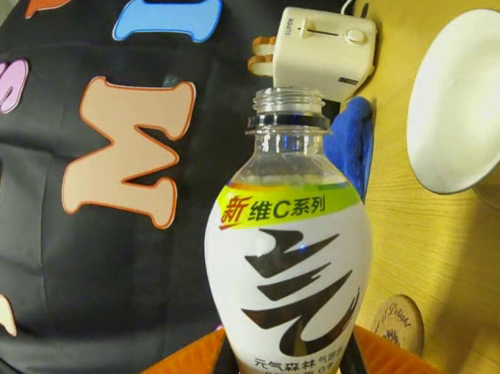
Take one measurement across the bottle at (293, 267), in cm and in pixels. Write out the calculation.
Real size ≈ 5.0 cm
Edges: (206, 267), (368, 267)
Size in the image = 368 - 206 = 162 px
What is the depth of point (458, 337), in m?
0.137
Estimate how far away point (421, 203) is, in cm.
23.0
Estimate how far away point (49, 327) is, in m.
0.619
